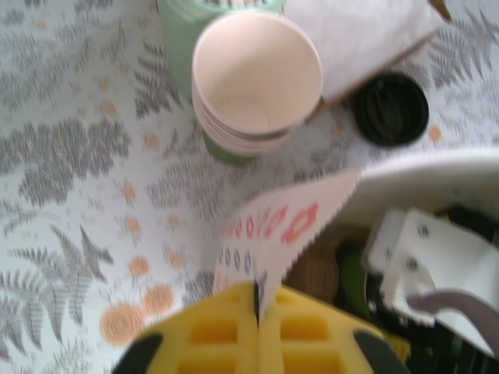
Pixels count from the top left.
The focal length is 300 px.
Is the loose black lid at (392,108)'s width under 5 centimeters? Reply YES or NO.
NO
